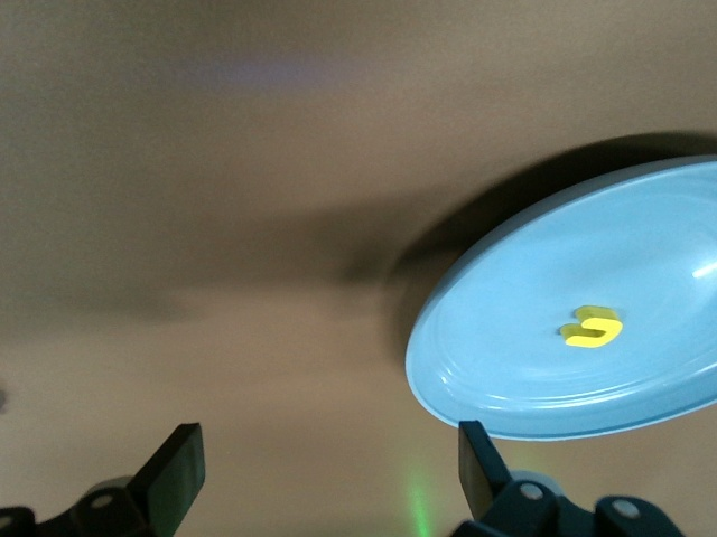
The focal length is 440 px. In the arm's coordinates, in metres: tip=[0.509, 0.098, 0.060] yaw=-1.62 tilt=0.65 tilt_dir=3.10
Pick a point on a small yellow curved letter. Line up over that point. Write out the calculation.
Small yellow curved letter: pixel (593, 327)
Where the gripper would land: (335, 301)
Error right in the picture ~ 0.127 m
Error up in the picture ~ -0.013 m
Picture right, in the arm's axes = (cos(yaw), sin(yaw)) = (cos(-1.62), sin(-1.62)) = (-0.049, -0.999)
Picture up, in the arm's axes = (-sin(yaw), cos(yaw)) = (0.999, -0.049)
Move = error right * picture right + error up * picture up = 0.127 * (-0.049, -0.999) + (-0.013) * (0.999, -0.049) = (-0.019, -0.126) m
Target = tip + move = (0.509, 0.098) + (-0.019, -0.126) = (0.490, -0.028) m
Distance to move = sqrt((-0.019)**2 + (-0.126)**2) = 0.127 m
Lined up already (within 0.02 m)? 0.127 >= 0.02, so no
